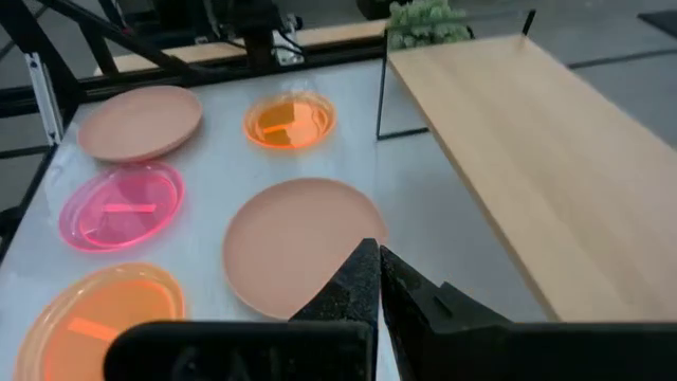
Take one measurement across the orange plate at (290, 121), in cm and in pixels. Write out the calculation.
True span: about 14.9 cm
Edges: (244, 123), (335, 118)
Span in the image = sqrt((335 - 244)^2 + (123 - 118)^2) = 91 px
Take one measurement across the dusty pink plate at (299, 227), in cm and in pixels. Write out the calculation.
True span: about 19.6 cm
Edges: (232, 288), (356, 189)
Span in the image = sqrt((356 - 232)^2 + (288 - 189)^2) = 159 px
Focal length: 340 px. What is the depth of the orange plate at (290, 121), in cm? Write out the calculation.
Distance from the camera = focal length * true span / span in the image = 340 * 14.9 / 91 = 55.7 cm
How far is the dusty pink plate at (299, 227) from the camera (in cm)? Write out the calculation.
Distance from the camera = focal length * true span / span in the image = 340 * 19.6 / 159 = 41.9 cm
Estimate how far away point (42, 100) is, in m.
0.557
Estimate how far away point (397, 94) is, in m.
0.612
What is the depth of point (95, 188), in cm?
47.8
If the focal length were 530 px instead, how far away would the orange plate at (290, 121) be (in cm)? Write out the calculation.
Distance from the camera = focal length * true span / span in the image = 530 * 14.9 / 91 = 86.8 cm
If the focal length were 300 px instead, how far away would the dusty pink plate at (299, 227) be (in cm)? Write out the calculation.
Distance from the camera = focal length * true span / span in the image = 300 * 19.6 / 159 = 37.0 cm
